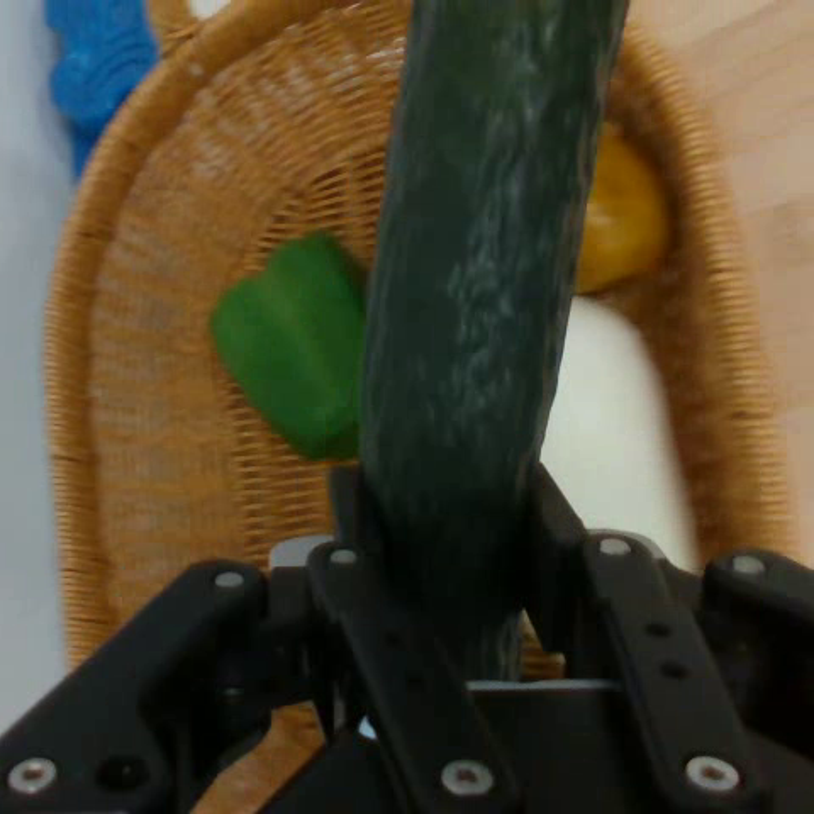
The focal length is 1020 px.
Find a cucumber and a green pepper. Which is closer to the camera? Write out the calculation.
Cucumber: pixel (484, 289), depth ≈ 15.3 cm
Green pepper: pixel (297, 345), depth ≈ 38.1 cm
Depths: 15.3 < 38.1
Answer: cucumber
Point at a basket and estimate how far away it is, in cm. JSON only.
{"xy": [128, 409], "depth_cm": 45.1}
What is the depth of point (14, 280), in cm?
59.9
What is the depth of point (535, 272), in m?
0.153
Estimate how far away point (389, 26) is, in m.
0.419
